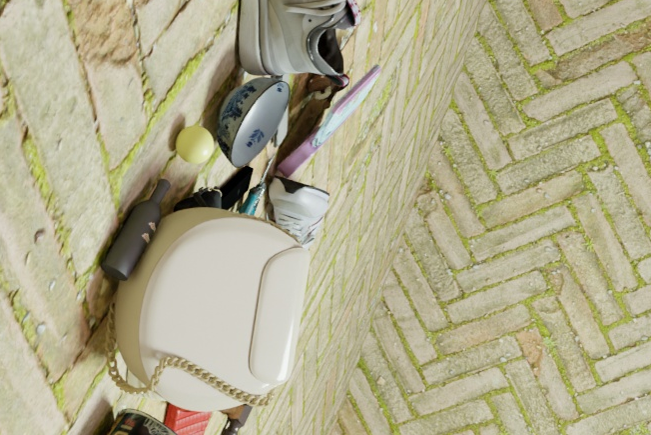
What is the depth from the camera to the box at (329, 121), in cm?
138.5
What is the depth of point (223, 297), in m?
0.923
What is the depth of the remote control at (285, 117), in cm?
124.3
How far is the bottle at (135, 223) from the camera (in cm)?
92.1
